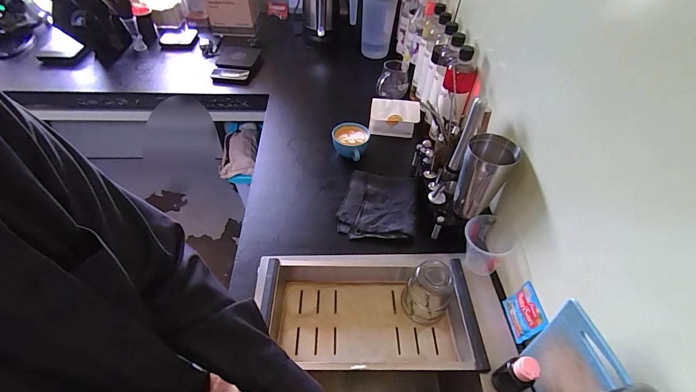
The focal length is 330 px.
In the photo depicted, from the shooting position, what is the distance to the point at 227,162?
4.456 ft

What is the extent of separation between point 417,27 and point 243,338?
99.1 cm

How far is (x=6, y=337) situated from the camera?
0.598 feet

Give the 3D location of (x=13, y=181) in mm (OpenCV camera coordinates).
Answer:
(-208, -9, 203)

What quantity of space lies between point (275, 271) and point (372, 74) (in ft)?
2.711

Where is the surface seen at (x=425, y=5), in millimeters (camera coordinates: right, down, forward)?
(232, -570, 974)

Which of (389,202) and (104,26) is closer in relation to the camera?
(389,202)

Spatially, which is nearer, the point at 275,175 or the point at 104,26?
the point at 275,175

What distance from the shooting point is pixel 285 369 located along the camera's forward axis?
399mm

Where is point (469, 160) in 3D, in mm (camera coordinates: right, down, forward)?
(215, -63, 577)

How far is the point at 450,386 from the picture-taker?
2.187 feet

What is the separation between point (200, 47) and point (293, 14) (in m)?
0.460

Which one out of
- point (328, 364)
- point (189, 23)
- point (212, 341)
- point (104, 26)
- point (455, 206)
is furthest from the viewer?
point (189, 23)

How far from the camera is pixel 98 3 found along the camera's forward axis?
3.499ft

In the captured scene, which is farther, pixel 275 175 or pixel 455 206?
pixel 275 175

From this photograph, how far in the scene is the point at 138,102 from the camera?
1.037m

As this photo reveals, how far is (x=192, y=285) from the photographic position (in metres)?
0.375

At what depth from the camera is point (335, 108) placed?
118.0 centimetres

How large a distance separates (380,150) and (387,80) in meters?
0.320

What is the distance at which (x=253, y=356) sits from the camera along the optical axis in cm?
38.9

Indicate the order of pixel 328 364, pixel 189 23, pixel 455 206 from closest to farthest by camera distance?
1. pixel 328 364
2. pixel 455 206
3. pixel 189 23

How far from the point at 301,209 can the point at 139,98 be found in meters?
0.708

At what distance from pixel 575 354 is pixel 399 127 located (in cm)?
66.1
